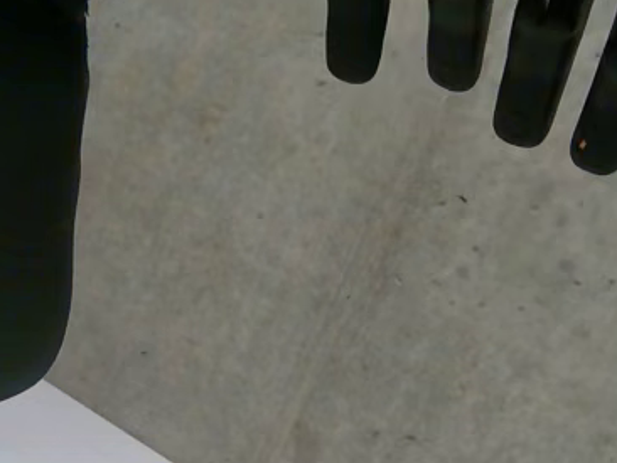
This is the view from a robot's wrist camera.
The distance between the lens and the spot at column 363, row 367 is 73 cm.
The spot at column 541, row 261 and the spot at column 284, row 194 differ in depth, and the closer of them is the spot at column 541, row 261.
From where the picture was taken, the spot at column 309, row 364 is about 75 cm away.
